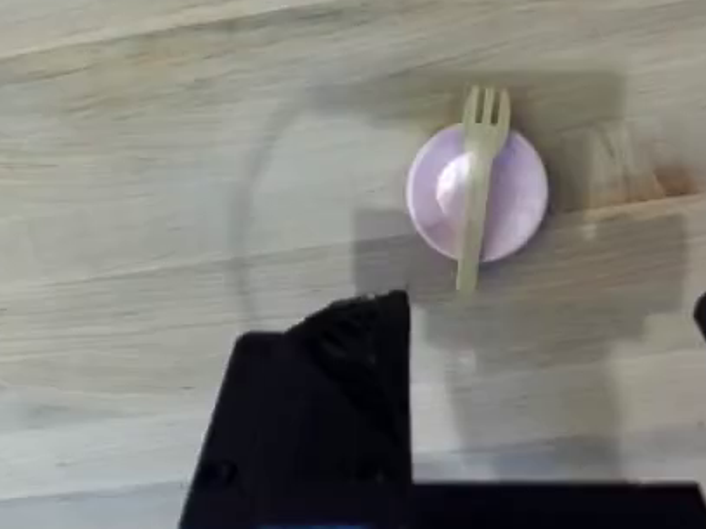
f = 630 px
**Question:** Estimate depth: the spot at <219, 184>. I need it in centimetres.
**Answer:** 39

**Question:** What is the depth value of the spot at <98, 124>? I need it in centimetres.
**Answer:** 39

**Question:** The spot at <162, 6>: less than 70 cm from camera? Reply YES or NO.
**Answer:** YES

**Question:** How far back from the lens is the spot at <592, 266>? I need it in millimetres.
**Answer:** 359

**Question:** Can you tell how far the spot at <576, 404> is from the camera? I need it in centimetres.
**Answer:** 37

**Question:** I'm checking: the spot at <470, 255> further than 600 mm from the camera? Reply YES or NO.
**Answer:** NO

